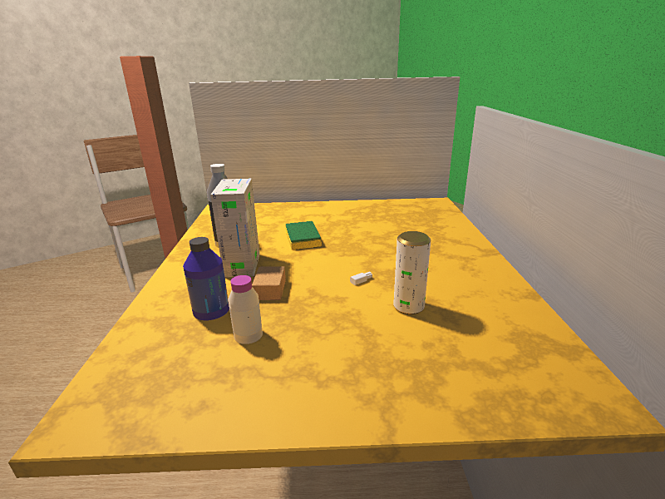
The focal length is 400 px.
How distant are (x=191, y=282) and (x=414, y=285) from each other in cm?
35.9

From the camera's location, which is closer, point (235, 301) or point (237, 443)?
point (237, 443)

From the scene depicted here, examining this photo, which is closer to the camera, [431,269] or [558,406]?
[558,406]

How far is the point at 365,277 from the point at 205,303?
297 mm

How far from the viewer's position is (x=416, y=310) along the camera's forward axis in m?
0.664

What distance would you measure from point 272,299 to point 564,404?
0.467 meters

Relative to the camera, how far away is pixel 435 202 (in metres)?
1.188

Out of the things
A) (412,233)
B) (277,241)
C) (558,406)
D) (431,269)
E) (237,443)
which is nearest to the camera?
(237,443)

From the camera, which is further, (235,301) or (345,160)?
(345,160)

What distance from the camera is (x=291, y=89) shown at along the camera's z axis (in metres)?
1.124

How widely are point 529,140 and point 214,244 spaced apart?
29.18 inches

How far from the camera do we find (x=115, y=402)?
1.669ft

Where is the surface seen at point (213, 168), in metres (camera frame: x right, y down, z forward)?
(-0.258, -0.175, 0.859)

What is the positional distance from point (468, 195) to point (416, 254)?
676 mm

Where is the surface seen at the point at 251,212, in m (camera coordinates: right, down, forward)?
(-0.163, -0.074, 0.799)

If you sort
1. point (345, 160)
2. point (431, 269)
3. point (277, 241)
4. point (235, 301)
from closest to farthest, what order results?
point (235, 301)
point (431, 269)
point (277, 241)
point (345, 160)

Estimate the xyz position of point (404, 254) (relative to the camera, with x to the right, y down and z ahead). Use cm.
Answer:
(11.3, 0.9, 62.6)

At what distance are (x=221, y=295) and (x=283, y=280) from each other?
12.5cm

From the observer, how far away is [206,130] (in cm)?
116.6

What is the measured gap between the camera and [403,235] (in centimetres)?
63.7

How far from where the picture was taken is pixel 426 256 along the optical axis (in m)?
0.628

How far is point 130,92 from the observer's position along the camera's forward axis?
184.8 centimetres

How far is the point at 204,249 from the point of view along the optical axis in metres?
0.633
